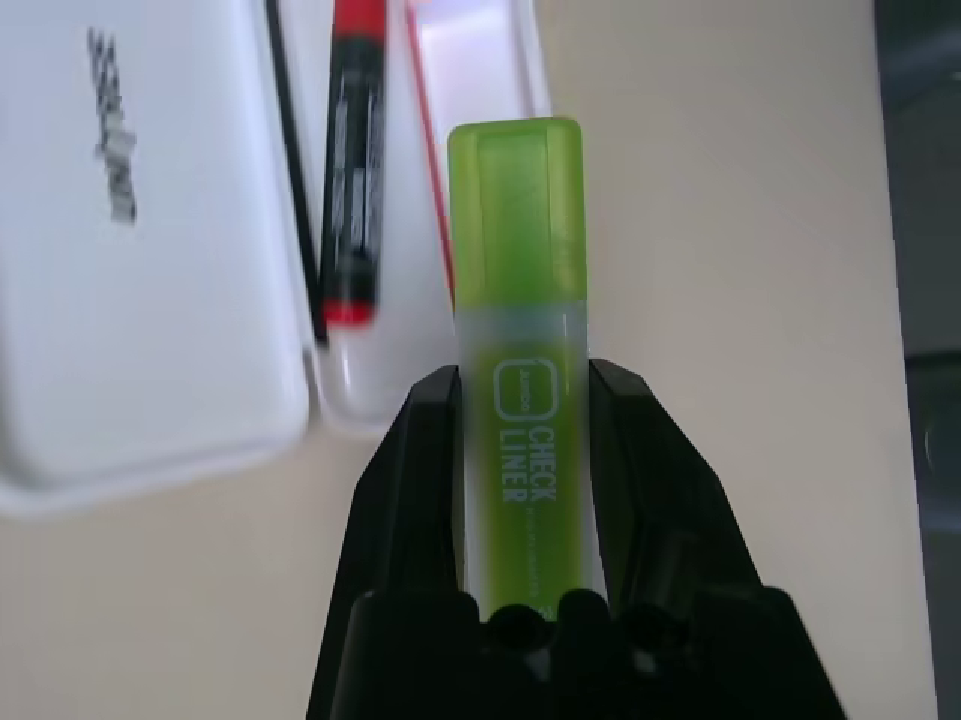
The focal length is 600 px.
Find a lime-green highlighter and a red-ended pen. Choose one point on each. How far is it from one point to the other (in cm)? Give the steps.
Lime-green highlighter: pixel (518, 240), depth ≈ 10.6 cm
Red-ended pen: pixel (355, 123), depth ≈ 19.1 cm
Difference across the image ≈ 7.3 cm
Depth difference = 19.1 - 10.6 = 8.5 cm
Total distance = √(difference across the image² + depth difference²) = √(7.3² + 8.5²) = 11.2 cm
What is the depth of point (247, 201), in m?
0.194
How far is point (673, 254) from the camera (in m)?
0.185
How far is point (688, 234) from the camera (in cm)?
18.4
